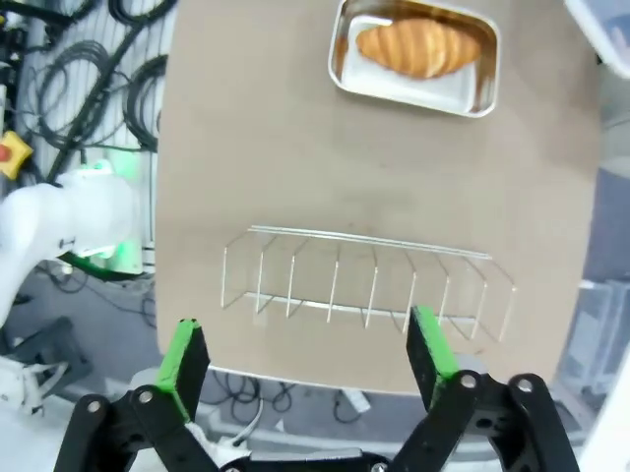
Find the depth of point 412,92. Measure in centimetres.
approx. 38.8 centimetres
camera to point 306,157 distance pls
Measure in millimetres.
approx. 415 millimetres
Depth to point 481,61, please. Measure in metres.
approx. 0.355 metres
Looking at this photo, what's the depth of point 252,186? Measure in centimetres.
approx. 42.8 centimetres
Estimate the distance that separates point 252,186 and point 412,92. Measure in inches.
approx. 8.8 inches
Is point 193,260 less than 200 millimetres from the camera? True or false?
false
